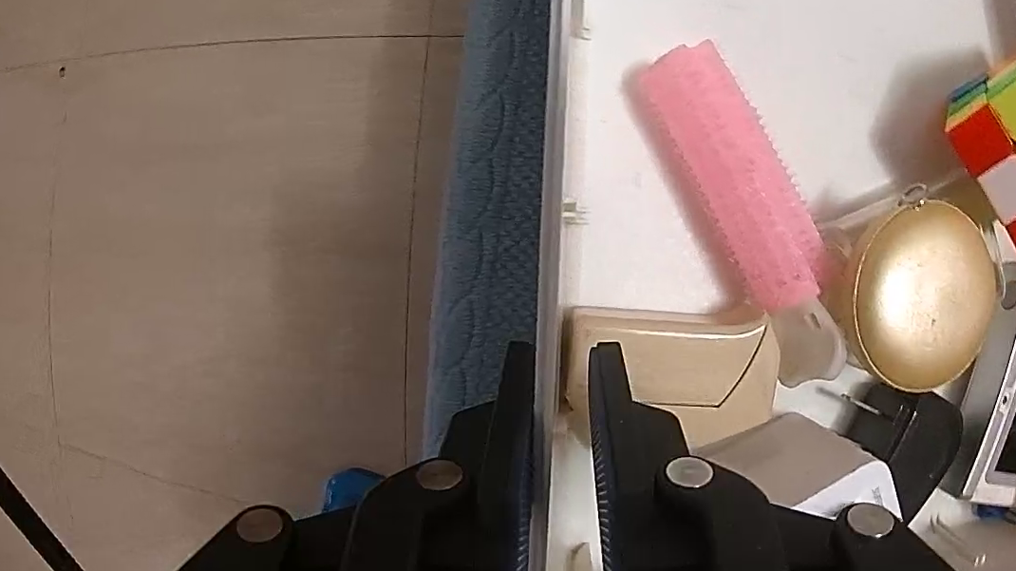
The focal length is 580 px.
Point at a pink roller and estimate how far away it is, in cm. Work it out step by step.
Pixel: (693, 101)
Opposite edges: (698, 200), (778, 156)
Apparent size = √((778 − 698)² + (200 − 156)²) = 91 px
Real size ≈ 2.7 cm
Distance = focal length × real size ÷ apparent size = 580 × 2.7 ÷ 91 = 17.2 cm
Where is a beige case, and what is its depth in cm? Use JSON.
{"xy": [704, 367], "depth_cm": 15.5}
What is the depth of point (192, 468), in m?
0.79
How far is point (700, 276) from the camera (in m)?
0.18
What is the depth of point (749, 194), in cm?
16.1
